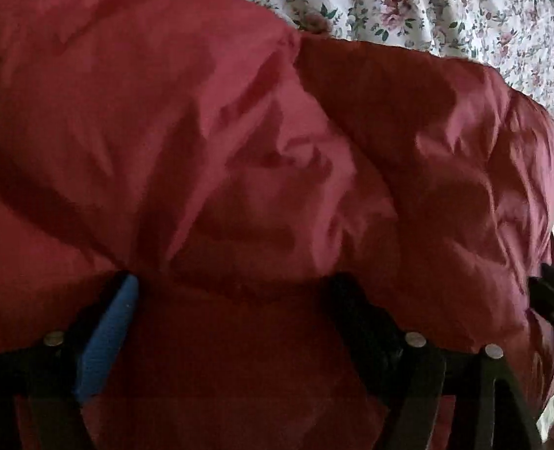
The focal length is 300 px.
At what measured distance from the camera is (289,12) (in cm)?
23.4

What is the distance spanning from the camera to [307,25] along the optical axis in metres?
0.248

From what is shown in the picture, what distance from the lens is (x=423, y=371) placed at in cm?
6.5

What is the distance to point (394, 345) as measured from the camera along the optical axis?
0.077m

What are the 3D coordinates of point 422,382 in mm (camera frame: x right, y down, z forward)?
(38, 40, 62)

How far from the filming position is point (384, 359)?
0.245 feet

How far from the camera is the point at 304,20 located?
244 millimetres

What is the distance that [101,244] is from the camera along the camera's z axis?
98 millimetres

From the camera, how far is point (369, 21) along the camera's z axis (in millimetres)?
250

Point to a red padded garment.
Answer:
[228, 150]
